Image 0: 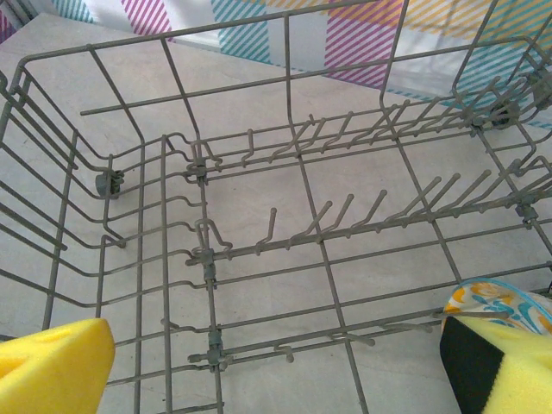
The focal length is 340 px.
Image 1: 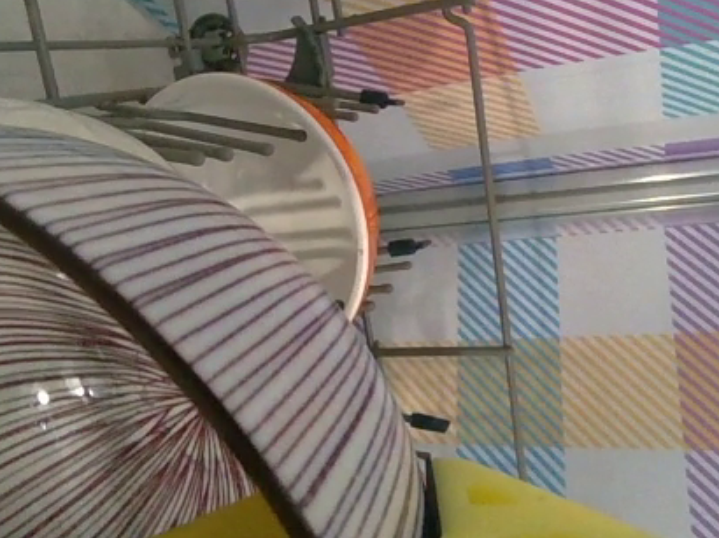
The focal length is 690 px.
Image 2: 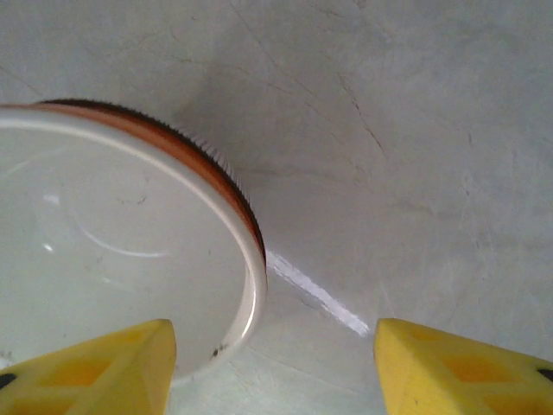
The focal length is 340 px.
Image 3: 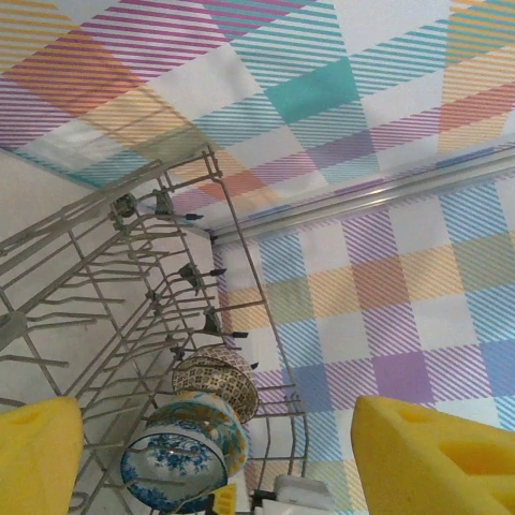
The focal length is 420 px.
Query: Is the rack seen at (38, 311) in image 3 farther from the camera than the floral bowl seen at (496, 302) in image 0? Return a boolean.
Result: true
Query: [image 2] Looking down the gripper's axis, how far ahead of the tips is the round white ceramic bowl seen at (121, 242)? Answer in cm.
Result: around 6.4 centimeters
